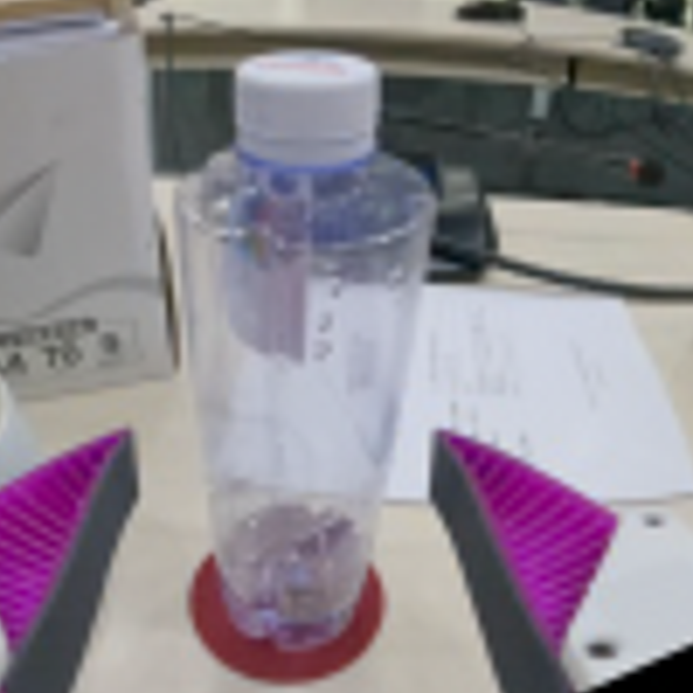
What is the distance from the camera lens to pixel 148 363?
368mm

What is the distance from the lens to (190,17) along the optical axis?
1.436 meters

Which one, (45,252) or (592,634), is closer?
(592,634)

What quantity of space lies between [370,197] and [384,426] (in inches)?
2.68

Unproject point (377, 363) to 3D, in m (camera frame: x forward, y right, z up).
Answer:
(0.148, 0.008, -0.004)

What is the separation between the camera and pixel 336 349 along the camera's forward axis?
0.456 feet

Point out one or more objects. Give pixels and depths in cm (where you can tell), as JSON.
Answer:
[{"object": "round red coaster", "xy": [232, 641], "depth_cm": 25.2}, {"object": "clear plastic bottle", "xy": [308, 308]}]

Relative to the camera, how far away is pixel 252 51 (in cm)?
139.9

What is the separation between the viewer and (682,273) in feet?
1.710

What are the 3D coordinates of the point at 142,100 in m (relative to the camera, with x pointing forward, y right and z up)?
(0.262, -0.098, 0.116)

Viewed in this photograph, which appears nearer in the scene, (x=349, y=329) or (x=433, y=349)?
(x=349, y=329)

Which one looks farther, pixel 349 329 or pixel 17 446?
pixel 17 446

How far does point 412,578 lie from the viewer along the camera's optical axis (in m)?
0.286

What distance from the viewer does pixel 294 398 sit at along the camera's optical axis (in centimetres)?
14.7

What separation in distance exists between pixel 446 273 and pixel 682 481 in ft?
0.847

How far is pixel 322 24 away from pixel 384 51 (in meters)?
0.185

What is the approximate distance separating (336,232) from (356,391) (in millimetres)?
45

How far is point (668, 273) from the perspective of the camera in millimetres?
519
